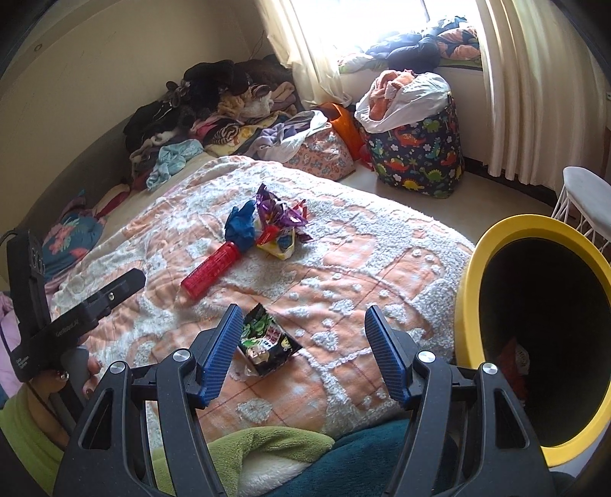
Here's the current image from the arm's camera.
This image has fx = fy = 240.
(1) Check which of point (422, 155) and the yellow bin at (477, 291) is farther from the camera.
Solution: Point (422, 155).
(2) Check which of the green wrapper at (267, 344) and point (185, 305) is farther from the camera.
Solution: Point (185, 305).
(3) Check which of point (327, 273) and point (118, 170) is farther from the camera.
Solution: Point (118, 170).
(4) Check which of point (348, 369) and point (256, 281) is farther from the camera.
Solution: Point (256, 281).
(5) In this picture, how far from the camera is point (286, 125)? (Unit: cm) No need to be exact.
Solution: 134cm.
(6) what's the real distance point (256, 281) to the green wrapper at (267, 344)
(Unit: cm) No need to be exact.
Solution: 10cm.
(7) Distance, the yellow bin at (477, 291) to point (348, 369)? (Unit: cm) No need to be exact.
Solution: 13cm.
